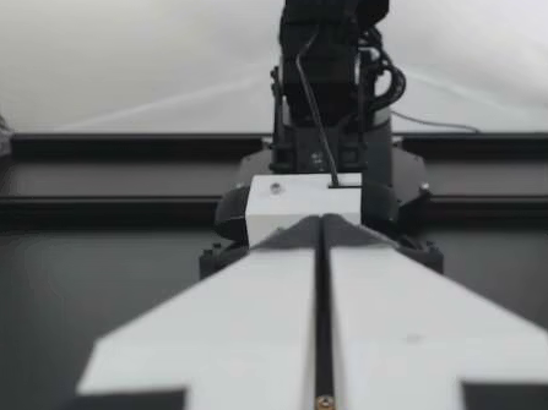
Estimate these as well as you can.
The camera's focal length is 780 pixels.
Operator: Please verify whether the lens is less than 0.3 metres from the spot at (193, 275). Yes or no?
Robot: no
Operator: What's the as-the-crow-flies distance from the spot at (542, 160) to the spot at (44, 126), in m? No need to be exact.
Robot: About 0.60 metres apart.
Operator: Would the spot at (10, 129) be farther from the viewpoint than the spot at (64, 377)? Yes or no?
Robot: yes
